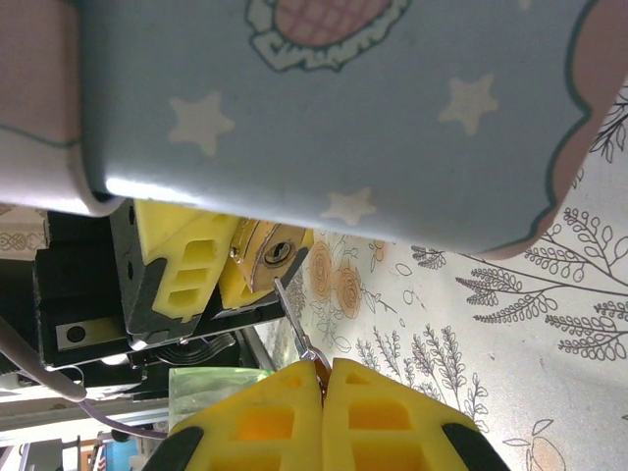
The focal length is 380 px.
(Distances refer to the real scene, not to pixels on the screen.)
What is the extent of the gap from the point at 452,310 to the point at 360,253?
69mm

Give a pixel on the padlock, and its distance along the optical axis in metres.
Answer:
[262, 257], 0.115 metres

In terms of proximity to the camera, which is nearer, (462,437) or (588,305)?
(462,437)

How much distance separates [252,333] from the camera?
0.449 m

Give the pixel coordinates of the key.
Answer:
(294, 322)

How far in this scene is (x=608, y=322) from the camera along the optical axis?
0.272 ft

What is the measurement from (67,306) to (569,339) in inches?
6.41

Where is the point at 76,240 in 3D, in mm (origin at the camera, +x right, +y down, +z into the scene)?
(-92, 2, 145)

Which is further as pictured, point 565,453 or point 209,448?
point 565,453

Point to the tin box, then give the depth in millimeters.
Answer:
(324, 108), 43 millimeters

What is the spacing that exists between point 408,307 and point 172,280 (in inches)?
3.55

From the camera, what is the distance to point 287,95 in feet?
0.137

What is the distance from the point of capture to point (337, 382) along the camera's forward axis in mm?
78

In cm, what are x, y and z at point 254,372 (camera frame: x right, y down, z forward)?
(-5.5, 12.2, 34.0)

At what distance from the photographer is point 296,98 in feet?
0.138

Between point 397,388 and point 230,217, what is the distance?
0.063 meters

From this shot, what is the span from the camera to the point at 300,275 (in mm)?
282

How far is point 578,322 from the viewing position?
89 mm

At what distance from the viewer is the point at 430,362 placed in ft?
0.462

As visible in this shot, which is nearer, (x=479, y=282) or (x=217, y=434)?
(x=217, y=434)
